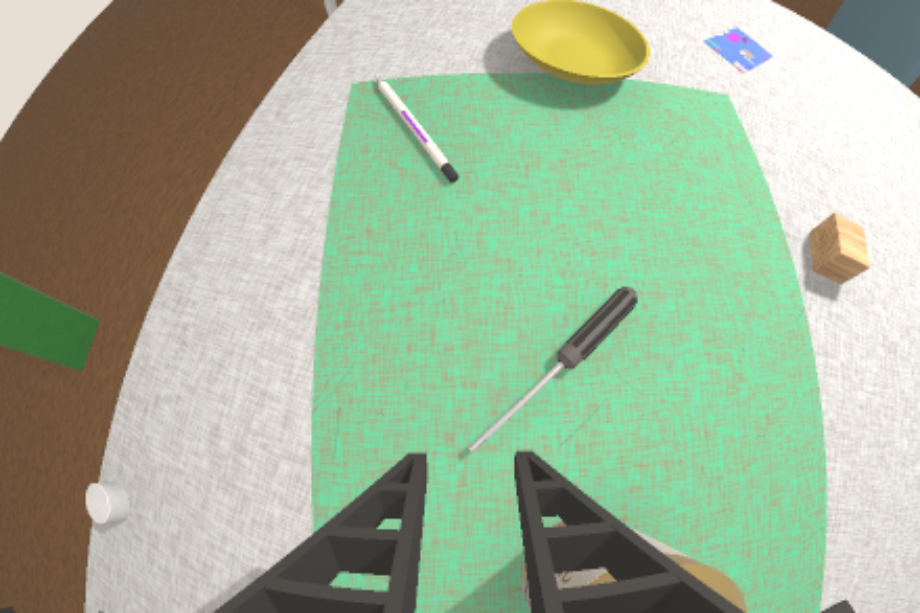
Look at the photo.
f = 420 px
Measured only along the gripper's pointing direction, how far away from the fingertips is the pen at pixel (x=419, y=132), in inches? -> 8.2 inches.
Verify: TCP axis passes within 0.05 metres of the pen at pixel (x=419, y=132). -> No.
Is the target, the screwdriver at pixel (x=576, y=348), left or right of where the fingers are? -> Right.
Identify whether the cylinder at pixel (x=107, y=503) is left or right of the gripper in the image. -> Left.
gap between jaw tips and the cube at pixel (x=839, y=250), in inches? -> 11.5 inches.
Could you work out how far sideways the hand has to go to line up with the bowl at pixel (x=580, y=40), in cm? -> Right 9.8 centimetres.
